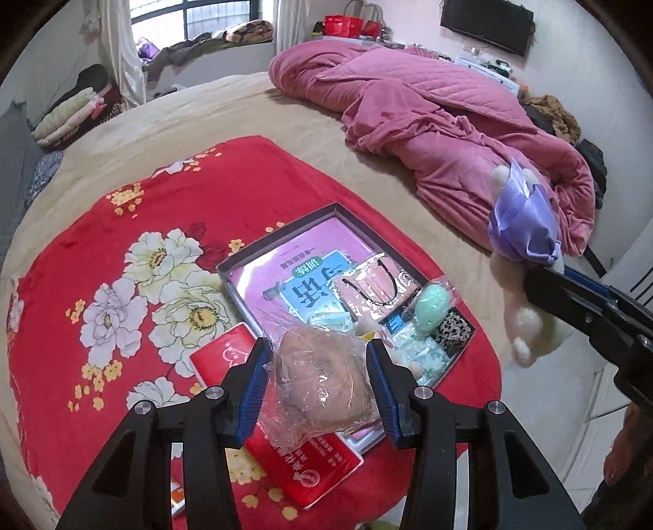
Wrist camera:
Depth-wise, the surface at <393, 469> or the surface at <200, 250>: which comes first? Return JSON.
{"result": "surface at <393, 469>"}

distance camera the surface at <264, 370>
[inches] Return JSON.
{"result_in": 3.8}

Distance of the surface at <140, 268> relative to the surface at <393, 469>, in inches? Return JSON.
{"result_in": 18.9}

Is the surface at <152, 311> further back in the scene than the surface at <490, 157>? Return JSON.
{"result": false}

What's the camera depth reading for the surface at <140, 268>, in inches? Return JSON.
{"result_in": 13.9}

